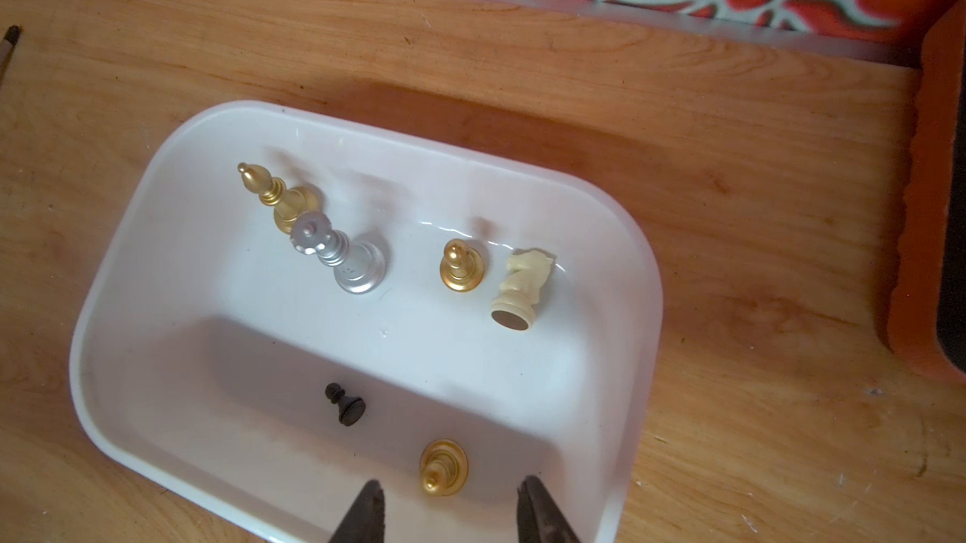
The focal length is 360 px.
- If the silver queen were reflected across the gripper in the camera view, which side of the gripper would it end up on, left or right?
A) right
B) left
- A) right
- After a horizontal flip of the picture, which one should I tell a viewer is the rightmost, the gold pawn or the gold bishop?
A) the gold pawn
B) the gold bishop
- B) the gold bishop
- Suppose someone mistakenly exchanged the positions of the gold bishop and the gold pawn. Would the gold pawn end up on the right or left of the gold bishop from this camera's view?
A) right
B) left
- B) left
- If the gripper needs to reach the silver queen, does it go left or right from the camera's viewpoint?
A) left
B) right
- A) left
